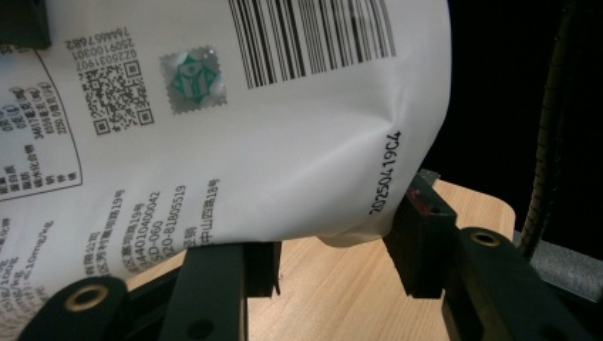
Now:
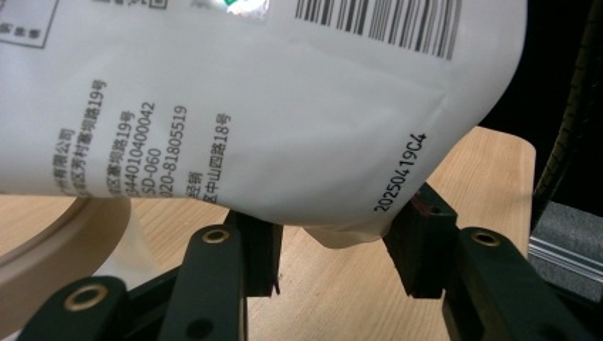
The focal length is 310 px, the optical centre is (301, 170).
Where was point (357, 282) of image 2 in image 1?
out of view
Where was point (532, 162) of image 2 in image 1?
[512, 226]
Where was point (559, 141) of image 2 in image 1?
[529, 220]
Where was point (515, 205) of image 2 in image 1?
hidden
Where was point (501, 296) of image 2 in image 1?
on the gripper
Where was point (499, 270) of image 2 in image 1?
on the gripper
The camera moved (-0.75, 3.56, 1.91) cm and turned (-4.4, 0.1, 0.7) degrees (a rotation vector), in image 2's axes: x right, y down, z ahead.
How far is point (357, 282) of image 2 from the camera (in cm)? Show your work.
Same point in image 1: out of view, so can't triangulate
Depth by eye ≈ 17.4 cm
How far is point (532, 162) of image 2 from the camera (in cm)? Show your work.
Same point in image 1: (512, 226)
Lens distortion: small
With the camera's turn undone = (512, 226) rotated by (4.4, -0.1, -0.7) degrees = (510, 199)
Parallax in y = 199 − 162 = 37 px
Pixels from centre = 199 − 170 = 29 px
Depth = (focal length × move down − pixels from centre × move ahead) ÷ parallax = (310 × 3.56 − 29 × 1.91) ÷ 37 = (1103.6 − 55.39) ÷ 37 = 1048.21 ÷ 37 = 28.3 cm
